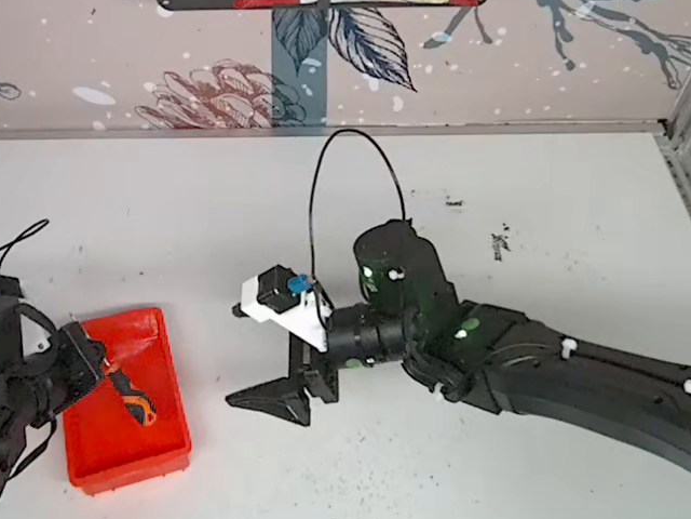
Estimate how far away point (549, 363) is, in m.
0.589
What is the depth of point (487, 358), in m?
0.618
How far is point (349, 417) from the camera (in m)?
0.934
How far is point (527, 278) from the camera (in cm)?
106.4
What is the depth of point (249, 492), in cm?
87.8
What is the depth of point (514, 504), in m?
0.879
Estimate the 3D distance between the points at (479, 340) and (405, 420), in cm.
31.5
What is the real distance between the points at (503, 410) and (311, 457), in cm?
33.5
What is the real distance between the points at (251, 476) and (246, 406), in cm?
18.7
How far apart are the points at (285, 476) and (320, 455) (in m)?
0.046
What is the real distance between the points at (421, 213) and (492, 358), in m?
0.542
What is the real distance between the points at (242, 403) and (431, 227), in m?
0.472
